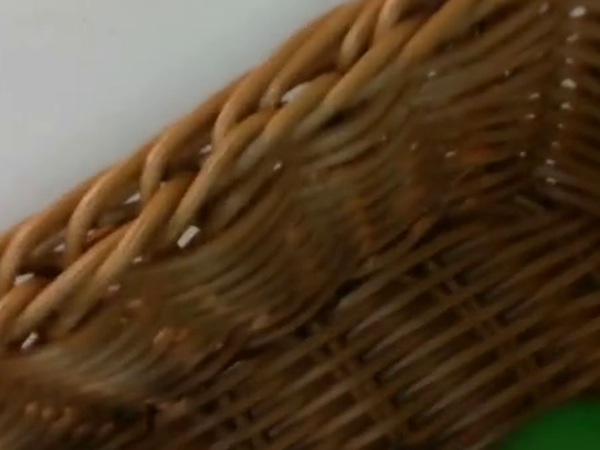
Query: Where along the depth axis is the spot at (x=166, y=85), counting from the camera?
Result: 0.182 m
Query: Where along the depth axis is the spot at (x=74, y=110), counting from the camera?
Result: 0.182 m
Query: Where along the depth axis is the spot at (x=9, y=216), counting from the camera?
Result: 0.181 m
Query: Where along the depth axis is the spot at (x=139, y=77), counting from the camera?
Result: 0.182 m
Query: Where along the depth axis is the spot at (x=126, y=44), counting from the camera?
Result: 0.183 m
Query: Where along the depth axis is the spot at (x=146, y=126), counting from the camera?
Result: 0.182 m
